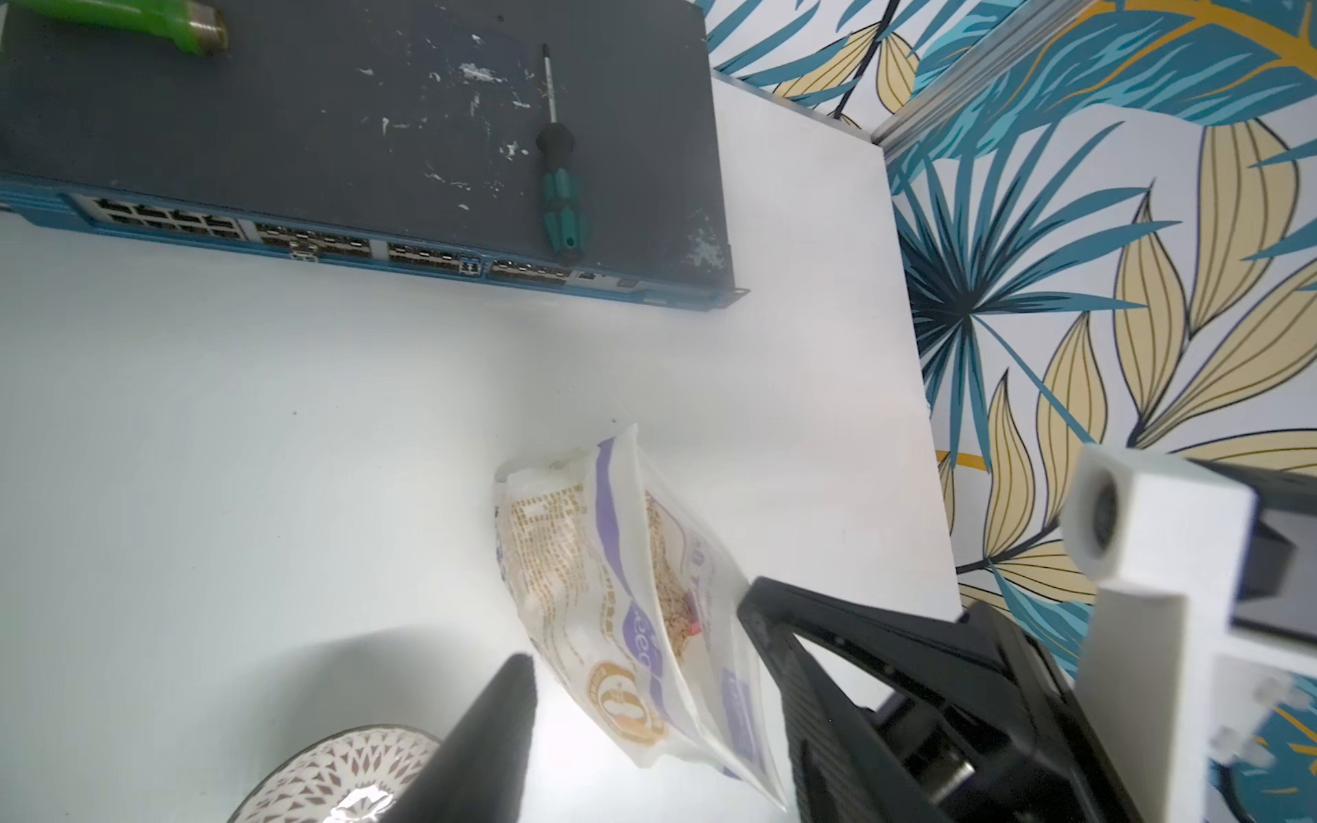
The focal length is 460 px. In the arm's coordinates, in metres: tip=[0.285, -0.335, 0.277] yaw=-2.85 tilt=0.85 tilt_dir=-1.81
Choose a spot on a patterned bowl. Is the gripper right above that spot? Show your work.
Patterned bowl: pixel (340, 781)
Where the gripper would land: (466, 570)
Error right in the picture ≈ -0.059 m
Error up in the picture ≈ -0.099 m
Picture right, in the arm's axes = (cos(yaw), sin(yaw)) = (cos(-2.85), sin(-2.85)) = (-0.958, -0.287)
Picture up, in the arm's axes = (-sin(yaw), cos(yaw)) = (0.287, -0.958)
Move = error right × picture right + error up × picture up = -0.059 × (-0.958, -0.287) + (-0.099) × (0.287, -0.958) = (0.028, 0.112) m
Target = tip + move = (0.285, -0.335) + (0.028, 0.112) = (0.313, -0.223) m
Distance to move = √(0.028² + 0.112²) = 0.115 m
Lined up (within 0.02 m)? 0.115 ≥ 0.02, so no
